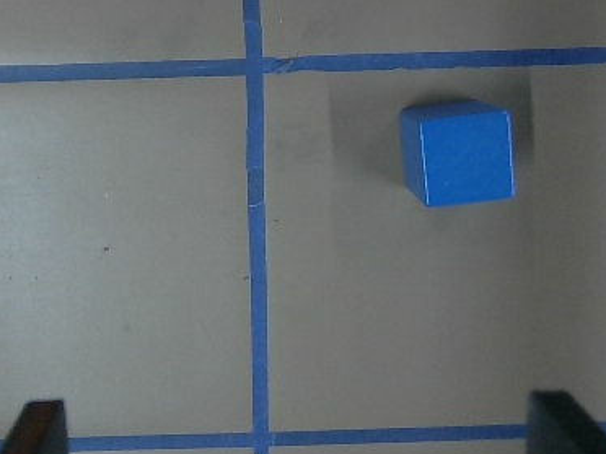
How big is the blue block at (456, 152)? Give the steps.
Actual size ≈ 6.0 cm
Edges: (403, 158), (511, 147)
Apparent size = √((511 - 403)² + (158 - 147)²) = 109 px
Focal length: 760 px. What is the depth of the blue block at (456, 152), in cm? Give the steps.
Depth = focal length × actual size / apparent size = 760 × 6.0 / 109 = 41.8 cm
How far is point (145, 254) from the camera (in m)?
0.46
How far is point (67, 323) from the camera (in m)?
0.47
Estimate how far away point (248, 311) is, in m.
0.47
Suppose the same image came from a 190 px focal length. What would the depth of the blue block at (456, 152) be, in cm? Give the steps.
Depth = focal length × actual size / apparent size = 190 × 6.0 / 109 = 10.5 cm
